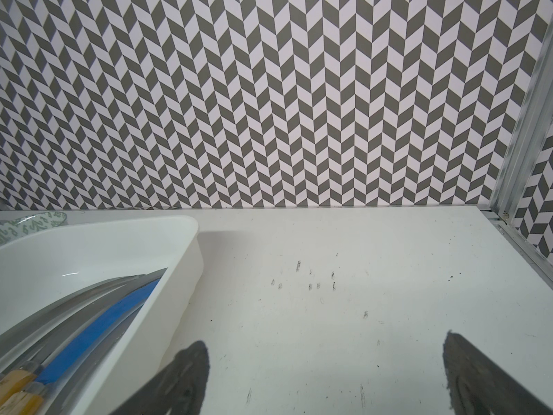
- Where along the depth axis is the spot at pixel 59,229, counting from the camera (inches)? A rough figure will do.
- 15 in
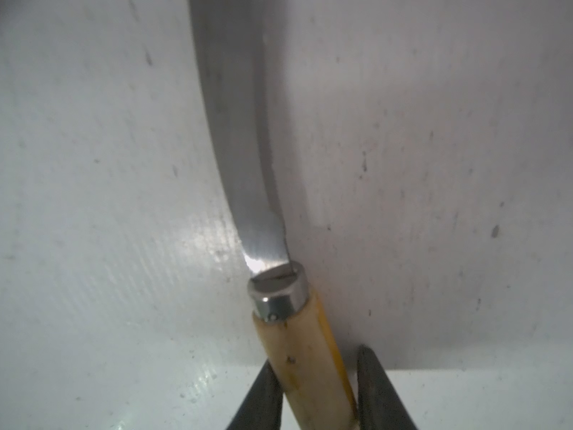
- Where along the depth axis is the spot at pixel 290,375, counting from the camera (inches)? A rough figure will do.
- 3 in
